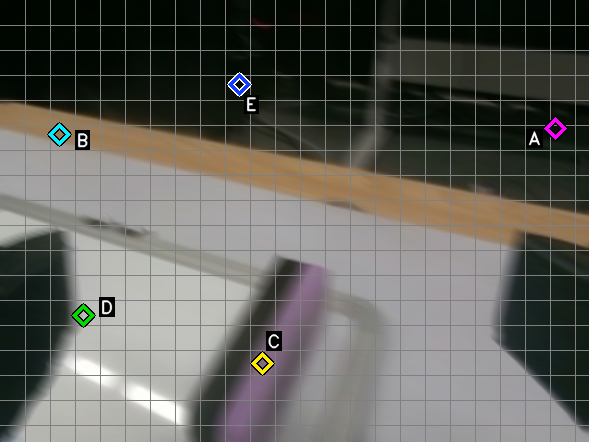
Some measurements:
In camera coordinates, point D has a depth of 27cm.
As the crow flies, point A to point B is 196cm.
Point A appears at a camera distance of 193cm.
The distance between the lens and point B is 53cm.
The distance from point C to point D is 14cm.
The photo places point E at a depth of 186cm.
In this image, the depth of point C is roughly 20cm.
